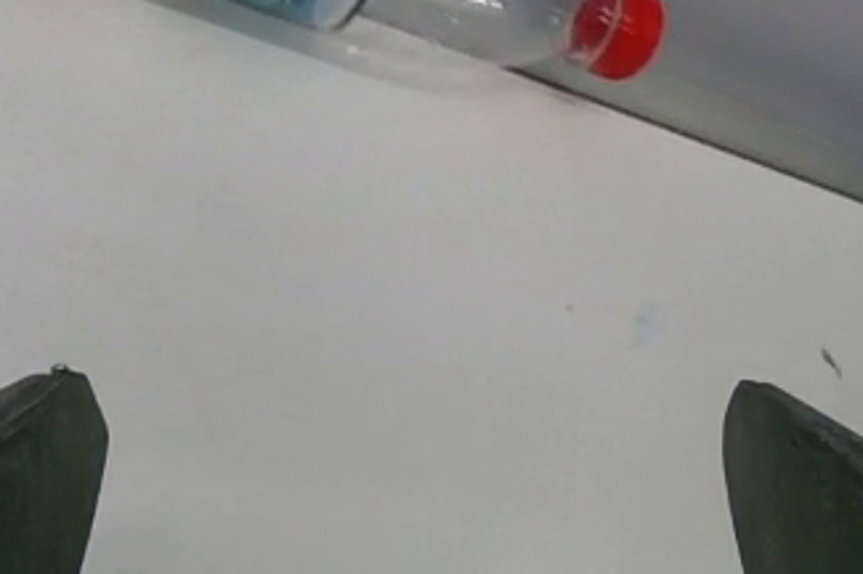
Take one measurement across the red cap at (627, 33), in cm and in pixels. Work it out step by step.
Physical span: about 2.8 cm
Endpoints: (577, 8), (656, 47)
Apparent span = sqrt((656 - 577)^2 + (47 - 8)^2) = 88 px
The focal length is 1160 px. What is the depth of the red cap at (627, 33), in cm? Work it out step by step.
Depth = focal length * physical span / apparent span = 1160 * 2.8 / 88 = 36.9 cm
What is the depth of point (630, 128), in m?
0.412
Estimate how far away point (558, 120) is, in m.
0.397
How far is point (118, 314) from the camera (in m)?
0.302
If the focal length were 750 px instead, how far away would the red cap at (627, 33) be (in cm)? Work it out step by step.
Depth = focal length * physical span / apparent span = 750 * 2.8 / 88 = 23.9 cm
